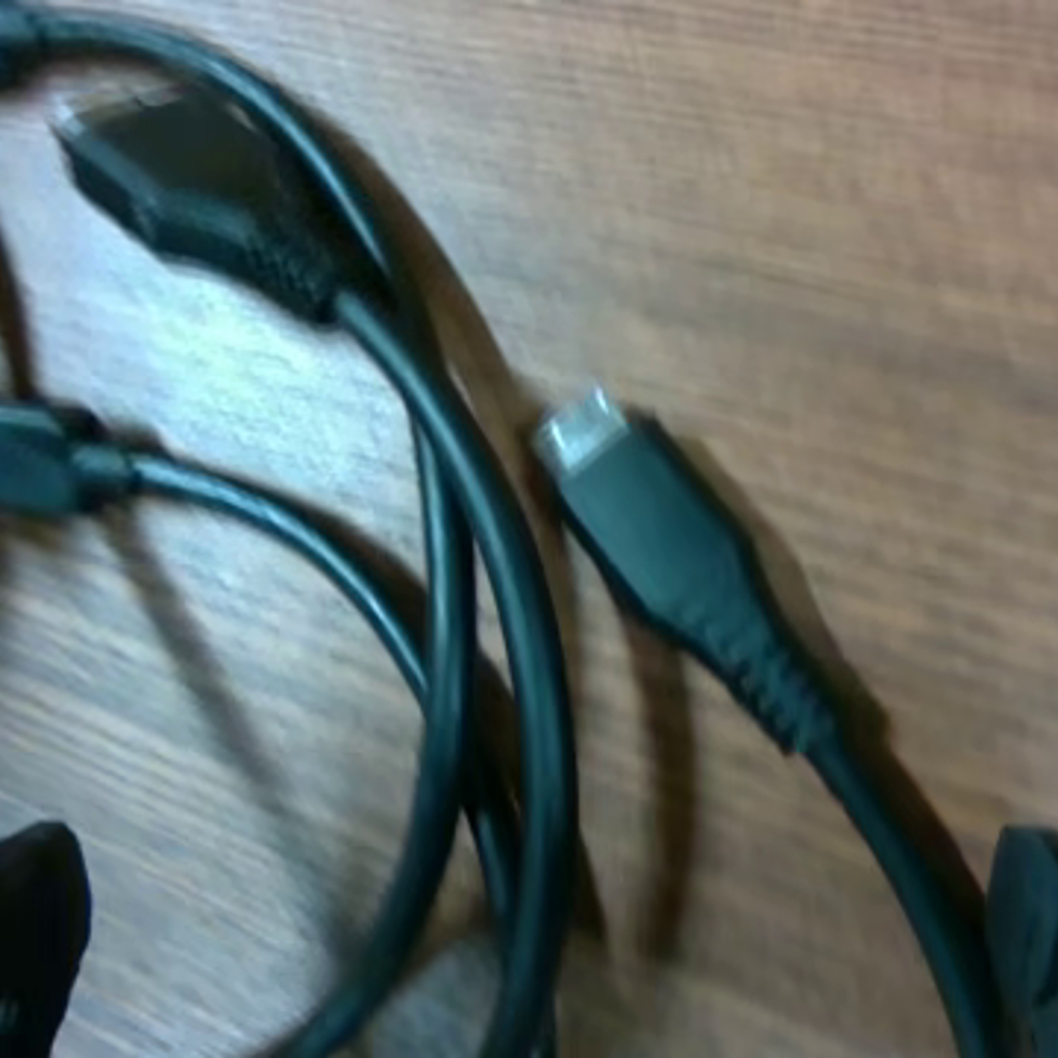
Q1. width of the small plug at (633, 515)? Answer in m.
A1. My estimate is 0.015 meters.

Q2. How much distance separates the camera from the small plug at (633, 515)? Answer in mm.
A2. Estimated at 104 millimeters.

